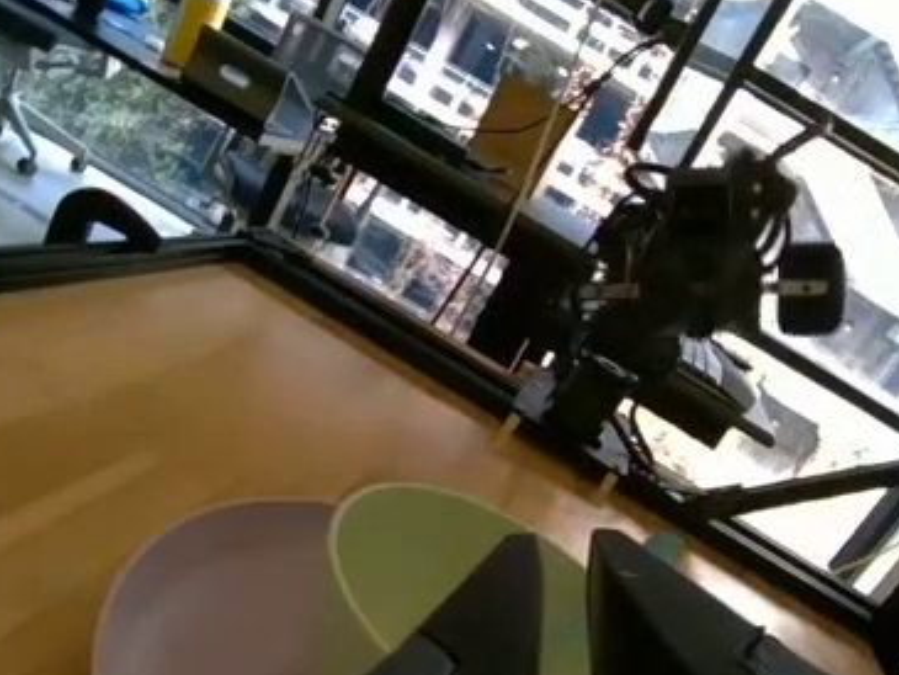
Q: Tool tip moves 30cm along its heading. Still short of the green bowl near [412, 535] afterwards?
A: no
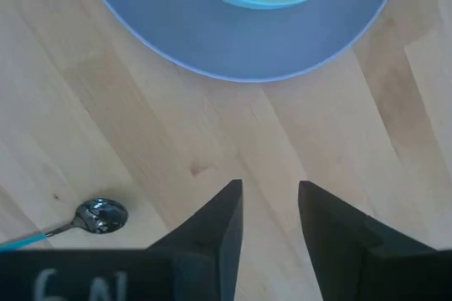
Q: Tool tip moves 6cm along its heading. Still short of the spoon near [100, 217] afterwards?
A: yes
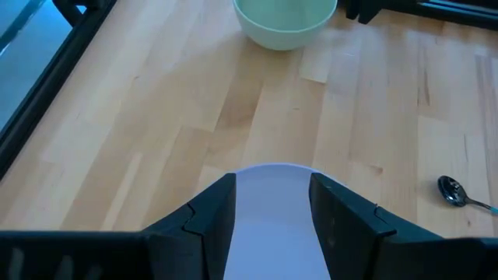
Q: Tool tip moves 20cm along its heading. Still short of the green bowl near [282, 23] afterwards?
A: yes
